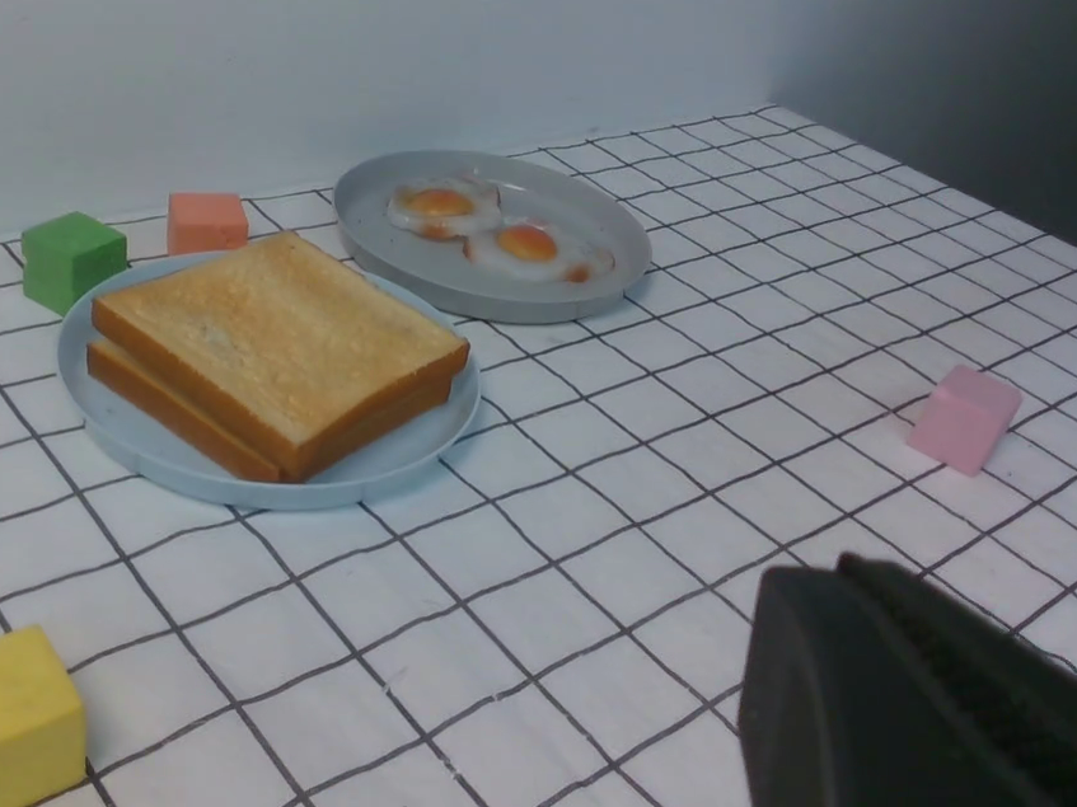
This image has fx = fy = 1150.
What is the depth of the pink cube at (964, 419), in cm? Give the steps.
Physical size ≈ 4.7 cm
Edge pixels: (943, 461), (987, 375)
Size in the image = sqrt((987 - 943)^2 + (461 - 375)^2) = 97 px
Distance = focal length * physical size / size in the image = 1150 * 4.7 / 97 = 55.7 cm
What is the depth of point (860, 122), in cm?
108.0
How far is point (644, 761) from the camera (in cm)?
38.1
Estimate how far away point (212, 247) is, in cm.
58.6
